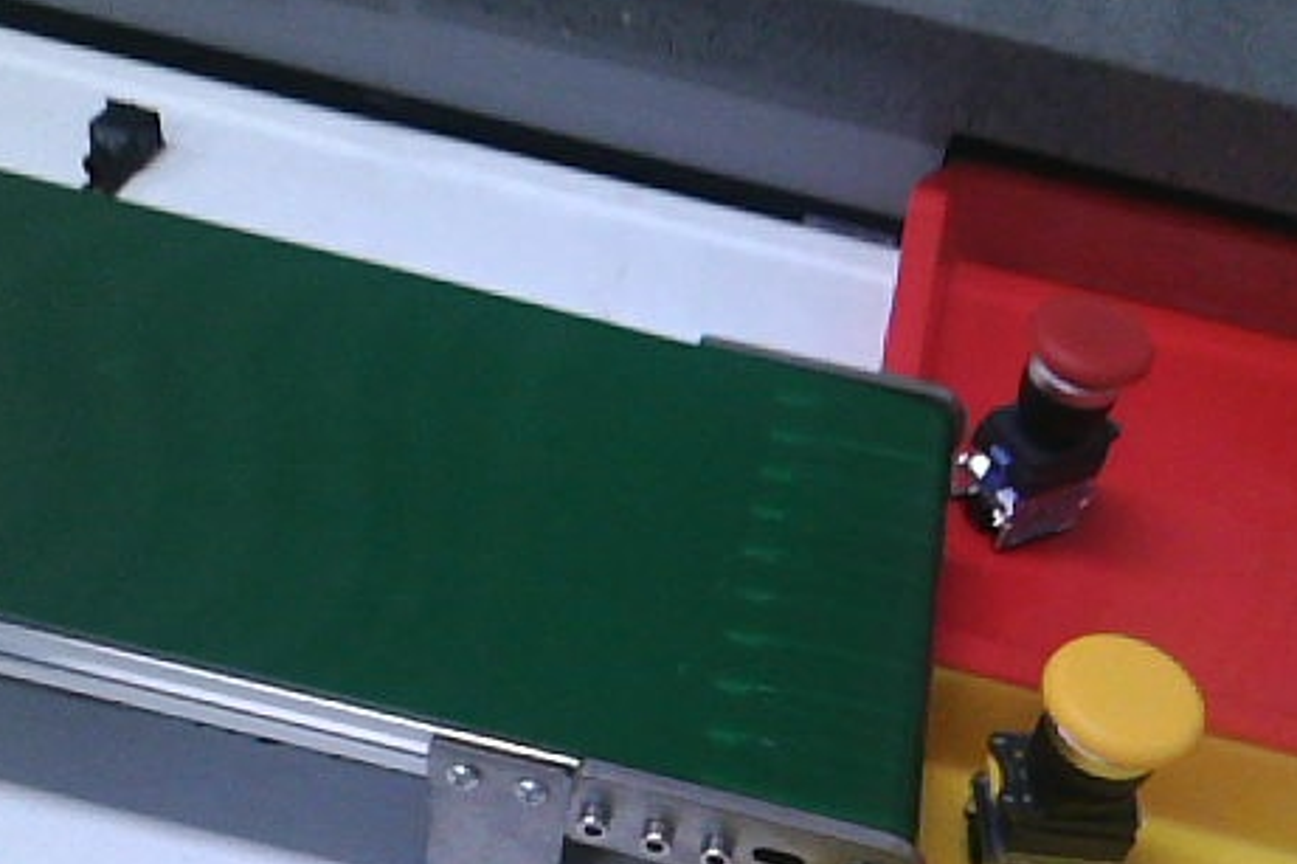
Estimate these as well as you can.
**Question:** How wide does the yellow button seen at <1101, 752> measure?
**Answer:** 36 mm

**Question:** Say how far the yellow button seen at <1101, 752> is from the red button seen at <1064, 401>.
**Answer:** 137 mm

